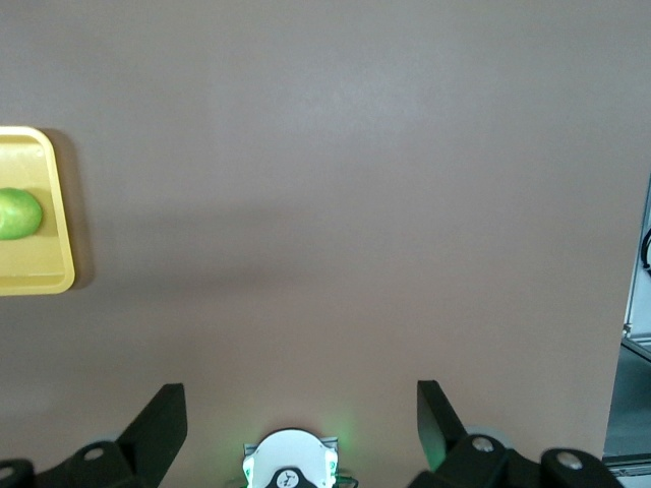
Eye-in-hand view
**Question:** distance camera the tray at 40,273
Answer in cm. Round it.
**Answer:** 66 cm.

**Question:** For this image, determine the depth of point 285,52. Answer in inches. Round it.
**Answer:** 24 in.

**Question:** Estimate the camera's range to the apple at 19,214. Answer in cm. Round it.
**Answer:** 58 cm.

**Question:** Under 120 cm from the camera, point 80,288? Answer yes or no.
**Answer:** Yes.

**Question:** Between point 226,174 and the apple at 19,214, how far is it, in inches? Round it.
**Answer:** 12 in.

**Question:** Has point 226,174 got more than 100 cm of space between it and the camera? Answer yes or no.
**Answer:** No.

